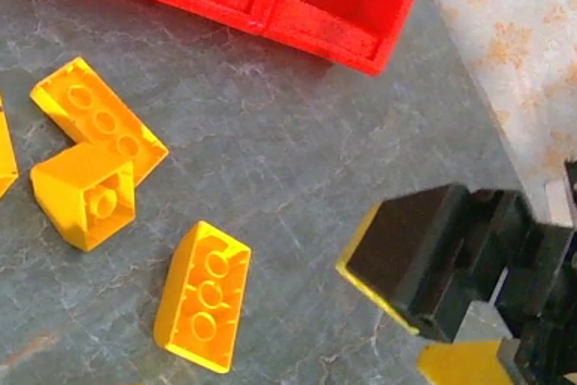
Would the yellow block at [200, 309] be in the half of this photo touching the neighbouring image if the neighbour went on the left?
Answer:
yes
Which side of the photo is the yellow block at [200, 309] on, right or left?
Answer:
left
